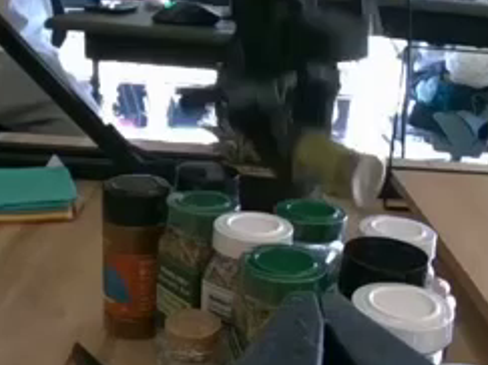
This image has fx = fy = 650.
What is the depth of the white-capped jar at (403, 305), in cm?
28.3
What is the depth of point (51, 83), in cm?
71.4
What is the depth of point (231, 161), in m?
0.622
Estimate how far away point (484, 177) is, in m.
0.689
